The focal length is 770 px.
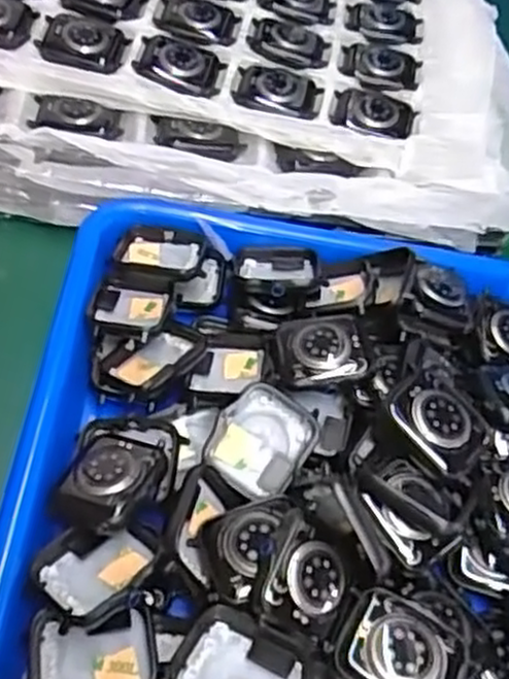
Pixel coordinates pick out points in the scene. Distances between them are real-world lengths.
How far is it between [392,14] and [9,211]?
0.28 metres

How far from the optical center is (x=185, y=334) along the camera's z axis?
0.35 metres

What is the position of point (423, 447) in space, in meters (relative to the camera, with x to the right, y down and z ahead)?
(0.068, 0.043, 0.317)

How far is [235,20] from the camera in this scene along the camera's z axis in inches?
17.80

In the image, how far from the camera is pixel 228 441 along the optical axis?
0.33m

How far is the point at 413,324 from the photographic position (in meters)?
0.37

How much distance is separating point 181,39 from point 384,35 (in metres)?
0.13

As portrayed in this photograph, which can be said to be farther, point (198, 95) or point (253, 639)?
point (198, 95)

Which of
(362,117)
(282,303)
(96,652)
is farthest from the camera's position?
(362,117)

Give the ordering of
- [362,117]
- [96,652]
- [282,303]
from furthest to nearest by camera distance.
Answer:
1. [362,117]
2. [282,303]
3. [96,652]

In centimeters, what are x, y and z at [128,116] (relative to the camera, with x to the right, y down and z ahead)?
(-6.8, -12.0, 40.4)

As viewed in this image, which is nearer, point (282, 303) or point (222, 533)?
point (222, 533)

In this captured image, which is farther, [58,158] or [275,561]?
[58,158]

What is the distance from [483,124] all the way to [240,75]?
135 millimetres

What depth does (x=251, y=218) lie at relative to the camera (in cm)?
39.3

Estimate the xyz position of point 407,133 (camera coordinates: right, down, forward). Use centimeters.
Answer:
(8.3, -11.2, 41.6)

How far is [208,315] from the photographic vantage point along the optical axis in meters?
0.37

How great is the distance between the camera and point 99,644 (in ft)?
0.92

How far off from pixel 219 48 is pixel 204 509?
0.26 m

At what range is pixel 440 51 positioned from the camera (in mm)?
468

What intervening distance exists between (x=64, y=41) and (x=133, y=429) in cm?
22.1

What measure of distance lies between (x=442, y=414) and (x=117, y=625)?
0.15 meters

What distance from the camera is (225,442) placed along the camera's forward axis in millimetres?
326
